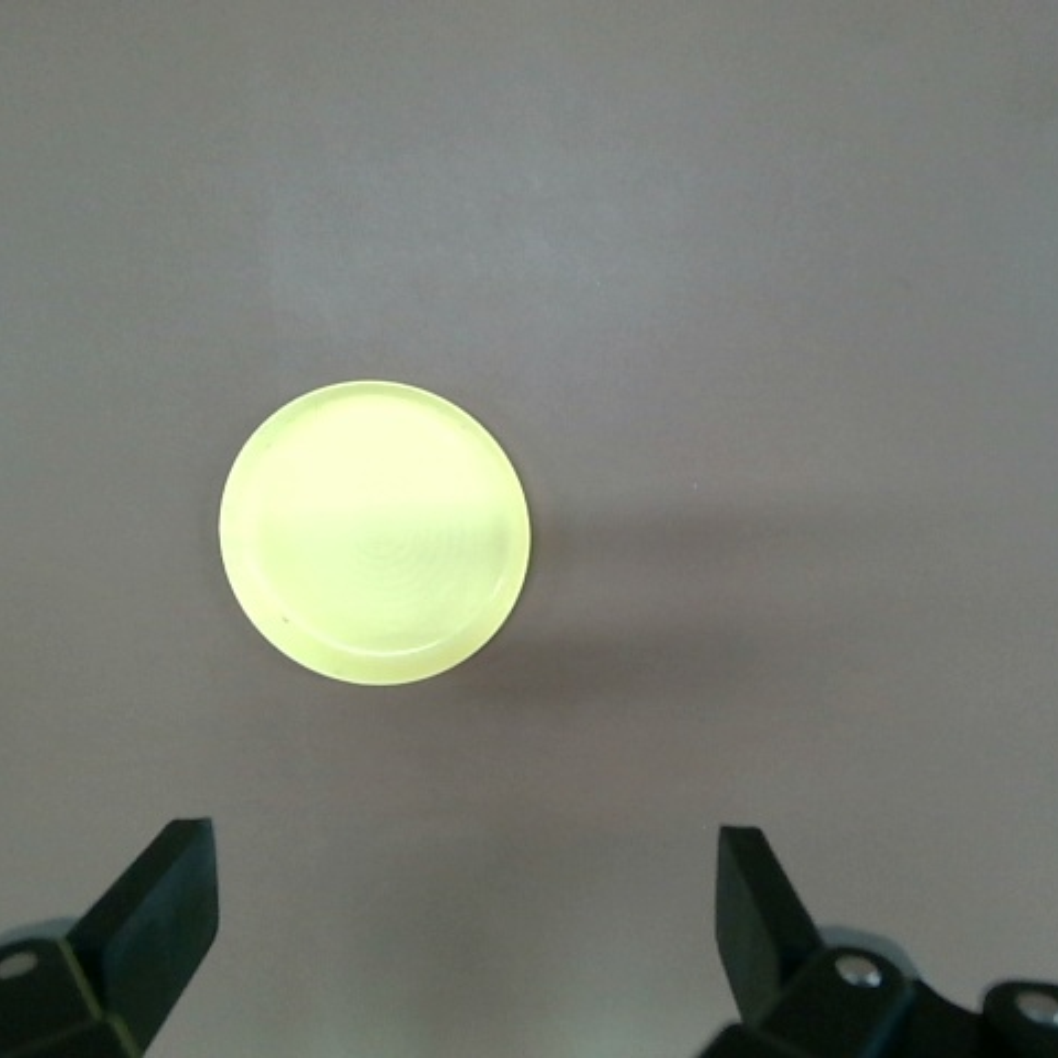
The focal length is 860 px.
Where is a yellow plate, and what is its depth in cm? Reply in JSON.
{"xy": [375, 516], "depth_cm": 52.3}
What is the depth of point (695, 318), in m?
0.502
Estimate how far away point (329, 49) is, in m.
0.475
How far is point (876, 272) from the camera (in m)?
0.496
